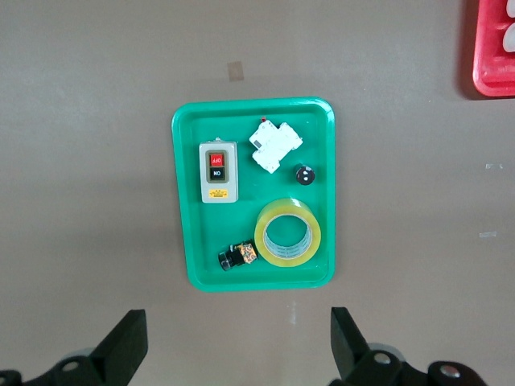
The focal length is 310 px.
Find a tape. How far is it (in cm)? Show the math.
Pixel: (278, 255)
Endpoints: (287, 199), (287, 266)
Span in the image = 266 - 199 = 67 px
True span ≈ 11.5 cm
Depth = focal length · true span / span in the image = 310 · 11.5 / 67 = 53.2 cm
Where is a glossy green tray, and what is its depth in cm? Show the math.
Pixel: (212, 225)
Endpoints: (252, 100), (260, 289)
Span in the image = √((260 - 252)² + (289 - 100)²) = 189 px
True span ≈ 32.8 cm
Depth = focal length · true span / span in the image = 310 · 32.8 / 189 = 53.8 cm
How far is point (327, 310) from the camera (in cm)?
60.2
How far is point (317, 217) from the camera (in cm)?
56.2
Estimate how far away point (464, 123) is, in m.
0.523
